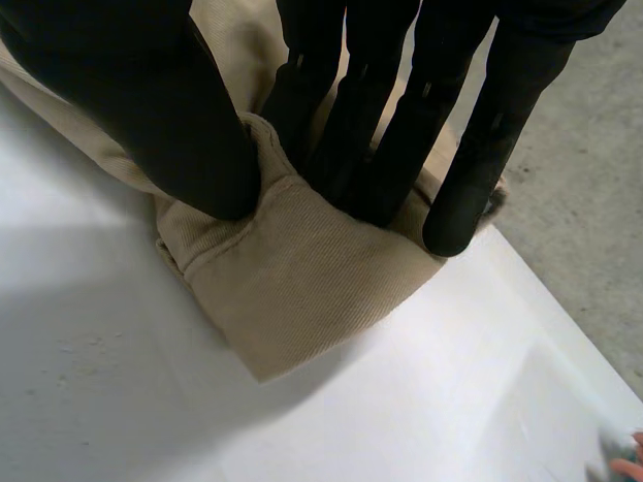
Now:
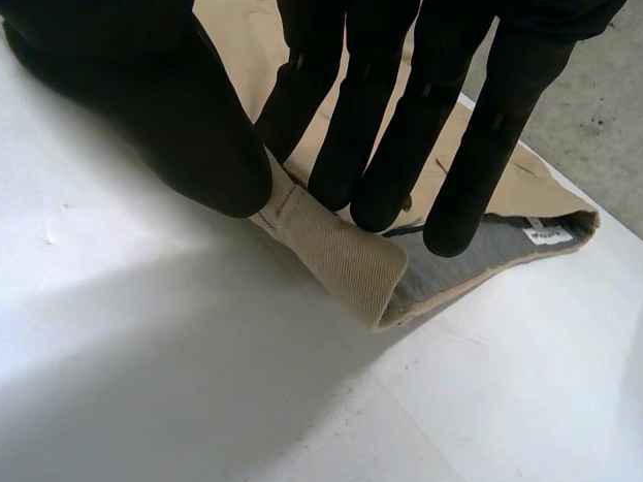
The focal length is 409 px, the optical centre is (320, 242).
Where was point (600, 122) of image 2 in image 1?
[525, 170]
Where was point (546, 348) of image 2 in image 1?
[414, 360]
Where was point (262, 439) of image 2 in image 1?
out of view
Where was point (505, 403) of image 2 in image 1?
[338, 407]
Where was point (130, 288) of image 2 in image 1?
out of view
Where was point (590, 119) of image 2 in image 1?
[518, 165]
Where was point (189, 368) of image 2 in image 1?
out of view
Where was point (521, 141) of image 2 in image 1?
hidden
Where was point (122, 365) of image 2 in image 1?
out of view
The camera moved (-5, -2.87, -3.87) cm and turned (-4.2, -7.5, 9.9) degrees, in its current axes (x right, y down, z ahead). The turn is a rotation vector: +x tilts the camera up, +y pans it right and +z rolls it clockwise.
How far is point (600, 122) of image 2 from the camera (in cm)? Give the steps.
In image 1: (525, 170)
Lens distortion: small
Corrected for the turn = (525, 170) rotated by (4.2, 7.5, -9.9) degrees = (582, 89)
Parallax in y = 89 - 122 = -33 px
Pixels from centre = 89 - 242 = -153 px
Depth = (focal length * move down - pixels from centre * move ahead) / parallax = (409 * (-2.87) - (-153) * (-3.87)) / (-33) = (-1173.83 - 592.11) / (-33) = -1765.94 / (-33) = 53.5 cm
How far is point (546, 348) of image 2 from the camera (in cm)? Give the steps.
In image 1: (414, 360)
Lens distortion: small
Corrected for the turn = (414, 360) rotated by (4.2, 7.5, -9.9) degrees = (487, 310)
Parallax in x = 487 - 546 = -59 px
Pixels from centre = 487 - 320 = 167 px
Depth = (focal length * move right - pixels from centre * move ahead) / parallax = (409 * (-5) - 167 * (-3.87)) / (-59) = (-2045 - (-646.29)) / (-59) = -1398.71 / (-59) = 23.7 cm
